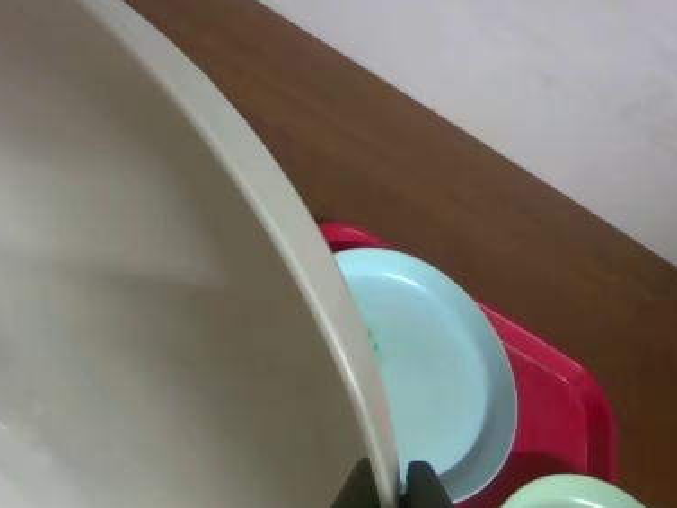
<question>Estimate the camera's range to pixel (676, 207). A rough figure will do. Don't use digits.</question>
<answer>Twenty-five inches.</answer>
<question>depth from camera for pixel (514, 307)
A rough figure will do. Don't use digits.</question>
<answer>Twenty inches.</answer>
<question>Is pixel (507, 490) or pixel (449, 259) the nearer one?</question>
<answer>Pixel (507, 490).</answer>
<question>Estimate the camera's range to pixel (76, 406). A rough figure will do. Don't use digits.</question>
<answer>Five inches.</answer>
